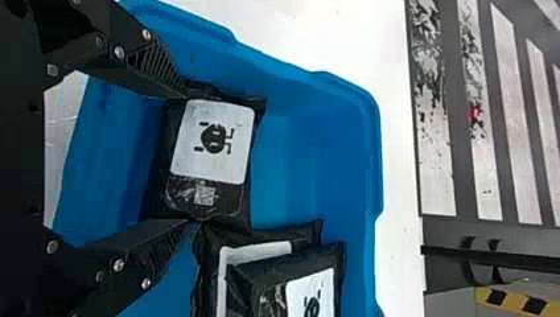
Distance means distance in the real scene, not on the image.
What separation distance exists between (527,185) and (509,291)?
132.5 cm

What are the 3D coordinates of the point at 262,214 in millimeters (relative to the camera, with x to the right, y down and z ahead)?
(-22, 58, 289)

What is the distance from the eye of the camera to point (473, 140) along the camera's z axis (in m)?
2.22

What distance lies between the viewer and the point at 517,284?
1980mm

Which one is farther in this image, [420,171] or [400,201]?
[420,171]

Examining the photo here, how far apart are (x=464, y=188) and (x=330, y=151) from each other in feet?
6.99

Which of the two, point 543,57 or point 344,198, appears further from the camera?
point 543,57

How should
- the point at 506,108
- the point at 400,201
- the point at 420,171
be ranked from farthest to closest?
the point at 506,108 > the point at 420,171 > the point at 400,201

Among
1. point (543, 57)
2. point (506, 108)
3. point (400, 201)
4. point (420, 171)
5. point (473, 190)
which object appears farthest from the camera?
point (543, 57)

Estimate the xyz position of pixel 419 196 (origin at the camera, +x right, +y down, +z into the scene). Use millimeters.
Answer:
(828, 239, 1755)

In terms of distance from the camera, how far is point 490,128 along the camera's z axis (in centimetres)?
244.5

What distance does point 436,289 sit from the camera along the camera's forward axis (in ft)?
5.44

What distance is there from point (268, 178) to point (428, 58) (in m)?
2.16

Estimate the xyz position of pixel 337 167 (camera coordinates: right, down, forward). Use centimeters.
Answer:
(5.5, 1.0, 29.7)

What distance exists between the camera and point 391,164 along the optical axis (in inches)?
15.97

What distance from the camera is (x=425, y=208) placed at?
1.73 meters

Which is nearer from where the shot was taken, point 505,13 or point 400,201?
point 400,201

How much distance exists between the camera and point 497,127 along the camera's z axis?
2.52 m

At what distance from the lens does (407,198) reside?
414mm

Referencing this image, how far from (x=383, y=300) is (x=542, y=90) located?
4.37 meters

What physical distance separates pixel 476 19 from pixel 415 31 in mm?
1143

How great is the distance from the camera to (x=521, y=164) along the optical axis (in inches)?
105.91

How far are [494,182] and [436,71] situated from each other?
105.8cm
